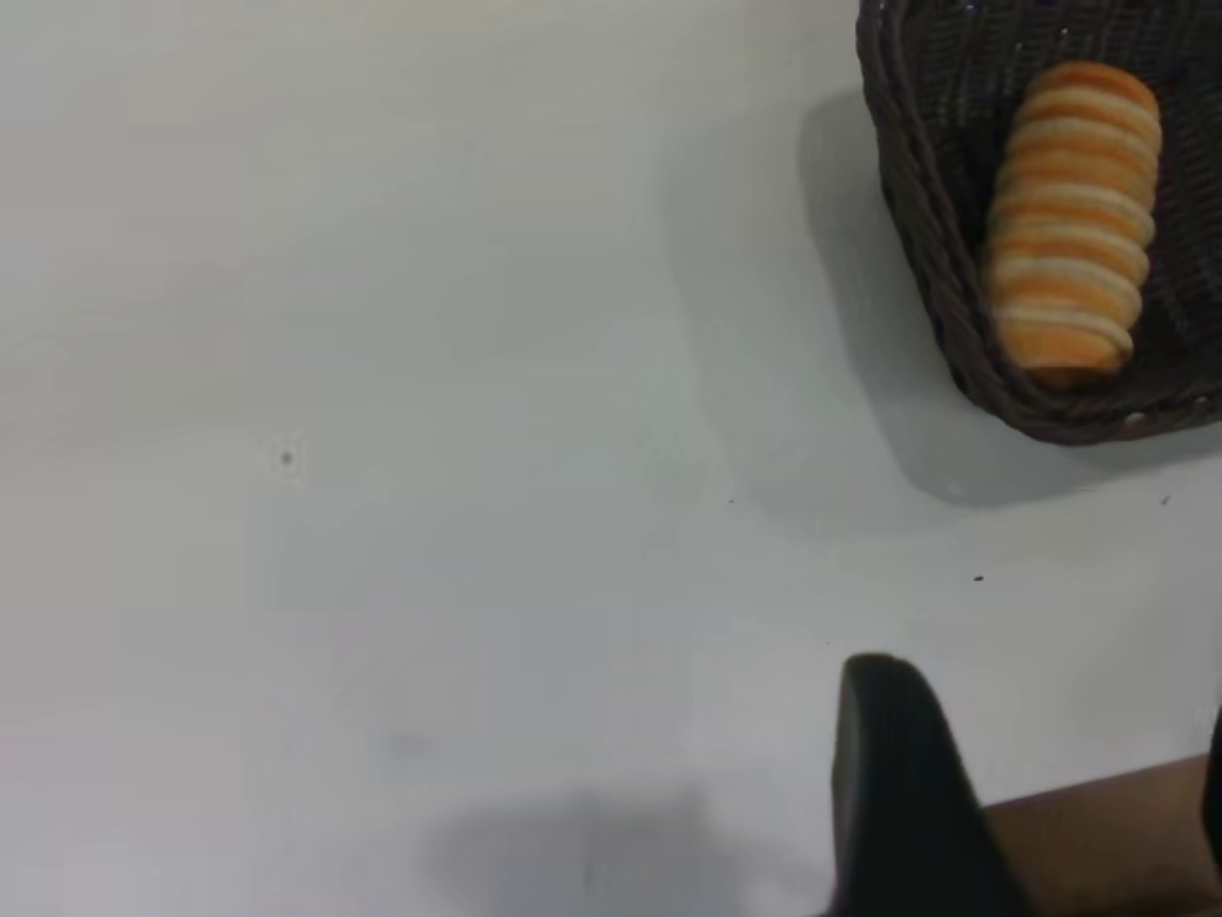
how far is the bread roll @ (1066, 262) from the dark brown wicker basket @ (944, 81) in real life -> It comes to 10.4 centimetres.
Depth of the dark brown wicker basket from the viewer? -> Estimated at 50.6 centimetres.
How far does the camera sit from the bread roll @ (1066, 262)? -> Depth: 45.9 centimetres.
